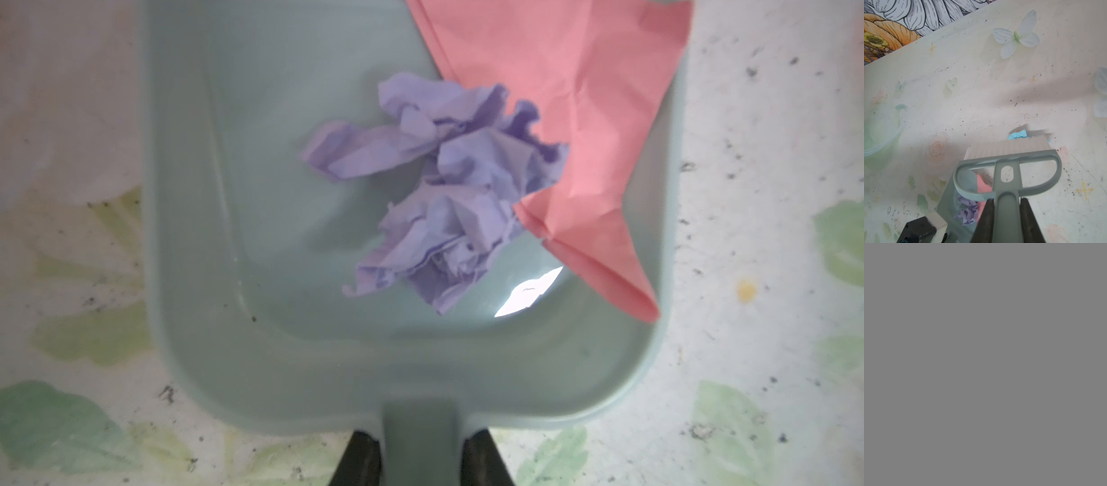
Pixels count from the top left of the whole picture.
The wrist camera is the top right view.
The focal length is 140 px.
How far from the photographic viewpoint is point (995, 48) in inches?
12.87

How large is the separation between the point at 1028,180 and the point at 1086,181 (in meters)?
0.097

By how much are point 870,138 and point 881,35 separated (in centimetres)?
29.8

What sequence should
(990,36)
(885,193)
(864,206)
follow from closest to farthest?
(990,36) < (885,193) < (864,206)

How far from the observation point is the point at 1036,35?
282mm

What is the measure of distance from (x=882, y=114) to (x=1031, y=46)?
1.570ft

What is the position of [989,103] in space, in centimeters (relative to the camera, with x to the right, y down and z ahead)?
(1.2, -3.6, 30.9)

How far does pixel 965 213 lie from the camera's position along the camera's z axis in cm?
26.6

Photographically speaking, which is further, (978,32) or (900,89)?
(900,89)

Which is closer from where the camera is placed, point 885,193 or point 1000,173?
point 1000,173

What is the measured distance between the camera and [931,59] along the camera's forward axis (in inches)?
16.68

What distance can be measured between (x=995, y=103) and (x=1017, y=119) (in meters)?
0.061

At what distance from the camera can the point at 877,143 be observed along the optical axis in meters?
0.476

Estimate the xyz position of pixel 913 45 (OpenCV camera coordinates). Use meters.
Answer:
(-0.215, -0.218, 0.474)

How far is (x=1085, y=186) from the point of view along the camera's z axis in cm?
19.6

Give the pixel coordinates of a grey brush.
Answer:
(1006, 166)

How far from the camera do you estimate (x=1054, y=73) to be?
25.0 cm

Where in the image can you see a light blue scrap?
(1018,135)

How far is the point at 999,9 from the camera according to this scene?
0.339 metres
